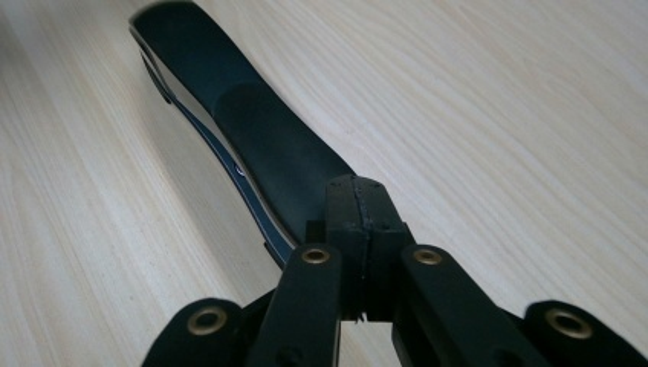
Of the surface at (573, 234) and the surface at (32, 54), the camera is farther from the surface at (32, 54).
The distance from the camera to the surface at (83, 208) comes out to 8.5 in.
Between the surface at (505, 109) and the surface at (167, 239), the nearer to the camera turns out to be the surface at (167, 239).
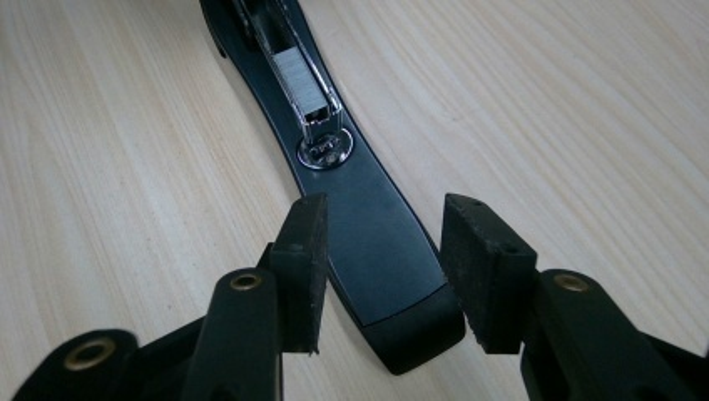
Of the surface at (306, 119) and the surface at (447, 49), the camera is farther from the surface at (447, 49).
The distance from the camera to the surface at (40, 162) comes out to 7.4 in.
Between the surface at (236, 378) and the surface at (204, 131), the nearer to the camera turns out to be the surface at (236, 378).
